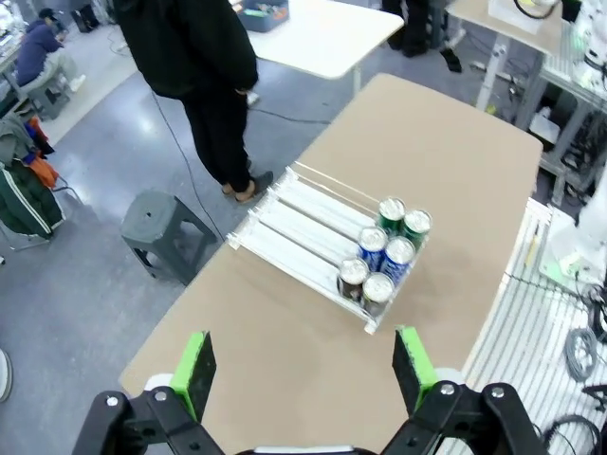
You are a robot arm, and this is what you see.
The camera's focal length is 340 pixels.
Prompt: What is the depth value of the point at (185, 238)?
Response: The point at (185, 238) sits about 1.832 meters away.

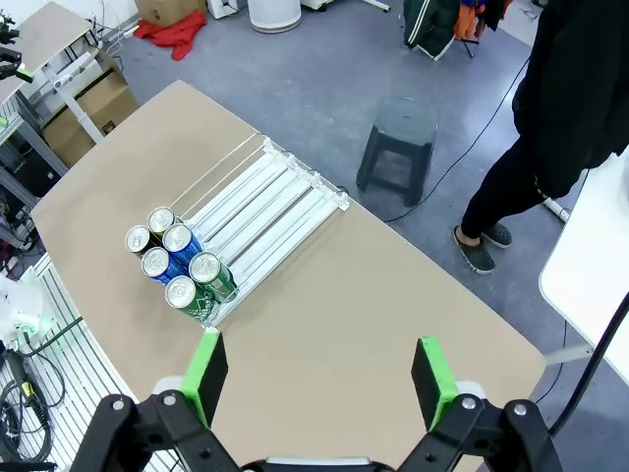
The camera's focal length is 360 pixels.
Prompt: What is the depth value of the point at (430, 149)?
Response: The point at (430, 149) sits about 1.419 meters away.

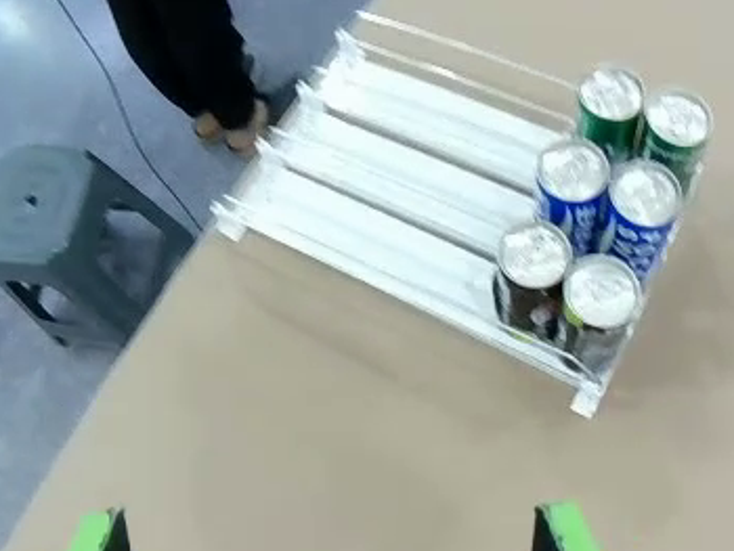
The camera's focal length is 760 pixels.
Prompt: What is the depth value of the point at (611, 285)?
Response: The point at (611, 285) sits about 0.498 meters away.

